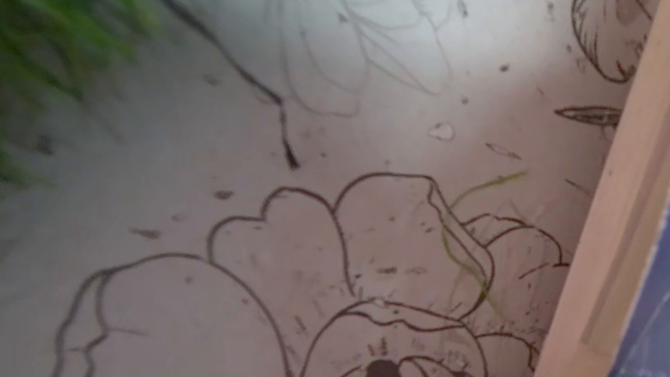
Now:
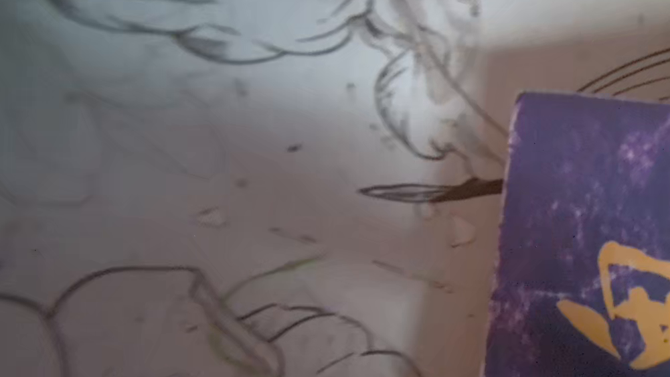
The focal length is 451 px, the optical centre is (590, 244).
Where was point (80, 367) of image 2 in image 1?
[354, 255]
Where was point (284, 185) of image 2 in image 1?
[497, 104]
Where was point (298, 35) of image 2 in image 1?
out of view
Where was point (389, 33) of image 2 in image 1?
out of view
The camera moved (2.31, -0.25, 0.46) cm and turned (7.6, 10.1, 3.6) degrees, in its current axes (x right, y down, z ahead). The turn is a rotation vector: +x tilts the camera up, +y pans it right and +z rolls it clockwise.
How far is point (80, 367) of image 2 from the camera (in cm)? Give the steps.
Match in image 1: (354, 255)
Lens distortion: small
Without the rotation = (354, 255) rotated by (-7.6, -10.1, -3.6) degrees = (240, 340)
Disparity in x = 240 - 80 = 160 px
Pixels from centre = 240 - 590 = -350 px
Depth = (focal length × move right - pixels from centre × move ahead) / disparity = (451 × 2.31 - (-350) × 0.46) / 160 = (1041.81 - (-161)) / 160 = 1202.81 / 160 = 7.5 cm
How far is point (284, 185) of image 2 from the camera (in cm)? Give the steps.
Match in image 1: (497, 104)
Lens distortion: small, but non-square pixels can throw off triangulation
Estimated depth ≈ 9.1 cm
